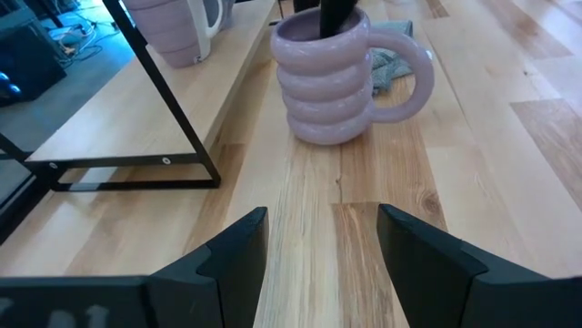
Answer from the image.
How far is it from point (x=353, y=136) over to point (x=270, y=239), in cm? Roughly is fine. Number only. 12
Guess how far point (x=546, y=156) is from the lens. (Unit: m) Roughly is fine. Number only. 0.24
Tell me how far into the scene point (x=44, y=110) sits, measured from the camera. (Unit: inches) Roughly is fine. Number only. 97
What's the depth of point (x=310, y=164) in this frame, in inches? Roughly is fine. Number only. 11
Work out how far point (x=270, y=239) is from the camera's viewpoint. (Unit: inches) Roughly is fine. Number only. 9
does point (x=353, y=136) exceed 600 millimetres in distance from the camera No
